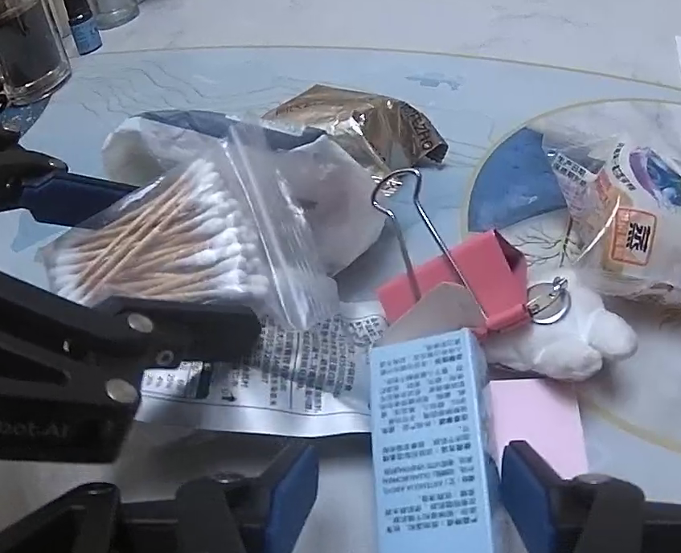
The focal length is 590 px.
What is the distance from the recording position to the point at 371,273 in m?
0.257

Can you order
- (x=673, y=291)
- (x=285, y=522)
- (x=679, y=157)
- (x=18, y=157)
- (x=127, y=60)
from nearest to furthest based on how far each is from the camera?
(x=285, y=522) → (x=18, y=157) → (x=673, y=291) → (x=679, y=157) → (x=127, y=60)

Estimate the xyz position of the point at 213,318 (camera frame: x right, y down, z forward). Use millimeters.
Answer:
(-36, 12, 166)

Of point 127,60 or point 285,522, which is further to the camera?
point 127,60

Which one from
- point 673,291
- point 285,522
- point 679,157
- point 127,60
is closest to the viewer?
point 285,522

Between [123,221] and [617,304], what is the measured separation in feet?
0.626

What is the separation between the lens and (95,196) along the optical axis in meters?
0.196

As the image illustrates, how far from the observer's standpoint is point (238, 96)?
0.392m

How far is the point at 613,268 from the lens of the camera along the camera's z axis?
0.197 meters

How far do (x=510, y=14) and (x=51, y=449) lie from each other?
17.86 inches

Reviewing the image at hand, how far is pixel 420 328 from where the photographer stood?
17.8cm

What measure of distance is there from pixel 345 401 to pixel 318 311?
3.1cm

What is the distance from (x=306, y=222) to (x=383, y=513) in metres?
0.101

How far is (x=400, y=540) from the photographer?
0.142m

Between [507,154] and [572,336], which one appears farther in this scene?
[507,154]

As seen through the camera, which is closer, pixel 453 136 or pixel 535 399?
pixel 535 399

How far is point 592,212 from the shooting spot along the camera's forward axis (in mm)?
220

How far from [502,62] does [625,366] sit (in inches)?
9.83

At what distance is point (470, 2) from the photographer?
0.464m

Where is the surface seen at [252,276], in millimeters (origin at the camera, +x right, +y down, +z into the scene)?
(-27, 0, 181)

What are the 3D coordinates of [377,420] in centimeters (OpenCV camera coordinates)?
(1.0, 4.0, 16.3)

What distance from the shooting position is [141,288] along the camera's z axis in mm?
183

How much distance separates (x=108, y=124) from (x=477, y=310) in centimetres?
31.8
